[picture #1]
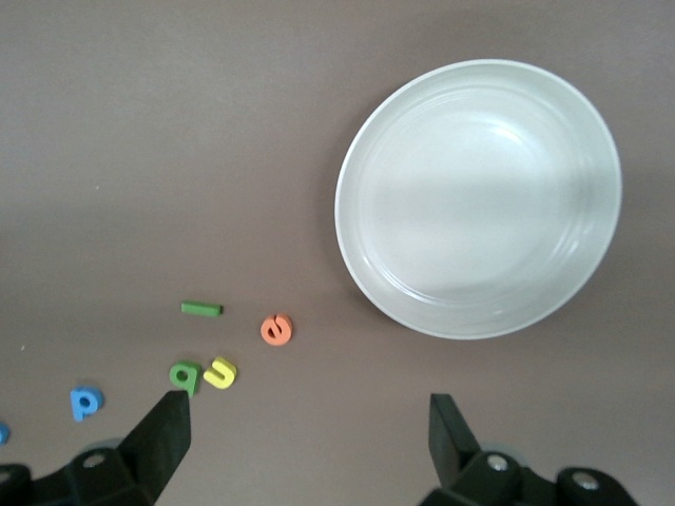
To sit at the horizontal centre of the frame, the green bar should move right.
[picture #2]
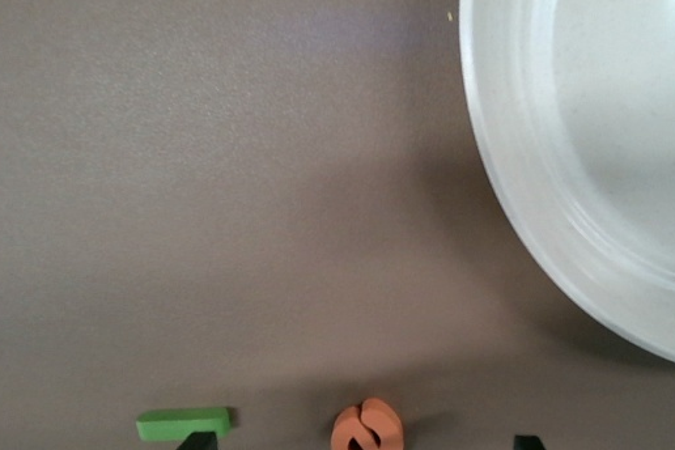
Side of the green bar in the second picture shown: left.
